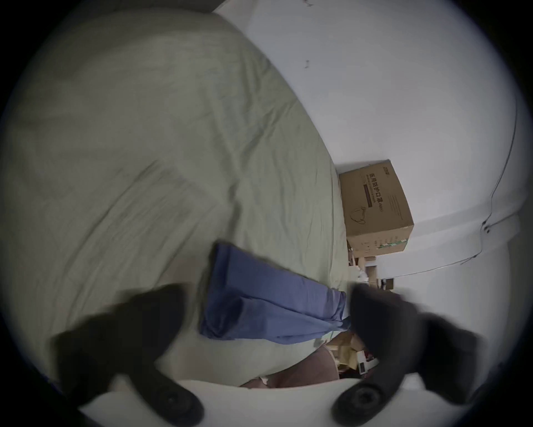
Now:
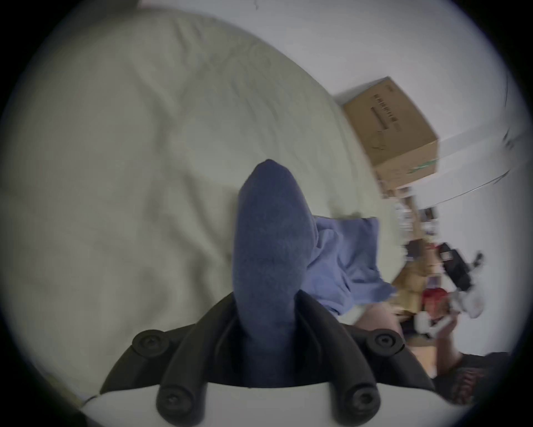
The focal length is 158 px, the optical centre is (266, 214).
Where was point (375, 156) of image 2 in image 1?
[352, 228]
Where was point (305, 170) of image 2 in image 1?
[300, 238]
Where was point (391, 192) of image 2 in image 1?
[356, 260]
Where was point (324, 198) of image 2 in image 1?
[306, 259]
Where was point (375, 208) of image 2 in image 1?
[340, 273]
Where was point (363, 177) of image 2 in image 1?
[337, 244]
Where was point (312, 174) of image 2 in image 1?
[303, 241]
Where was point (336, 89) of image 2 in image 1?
[340, 160]
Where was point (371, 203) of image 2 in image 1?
[337, 267]
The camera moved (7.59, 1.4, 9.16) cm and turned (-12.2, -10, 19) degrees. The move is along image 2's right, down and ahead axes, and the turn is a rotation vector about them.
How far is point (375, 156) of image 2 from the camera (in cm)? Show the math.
Match in image 1: (352, 228)
Lens distortion: too large to triangulate
Estimated depth ≈ 75.8 cm
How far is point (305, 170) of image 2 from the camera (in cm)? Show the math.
Match in image 1: (300, 238)
Lens distortion: small
Corrected for the turn = (300, 238) rotated by (12.2, 10, -19) degrees = (331, 187)
Shift in x = 331 - 305 = 26 px
Pixels from centre = 331 - 266 = 65 px
Depth = (focal length × move right - pixels from centre × move ahead) / shift = (158 × 7.59 - 65 × 9.16) / 26 = (1199.22 - 595.4) / 26 = 603.82 / 26 = 23.2 cm
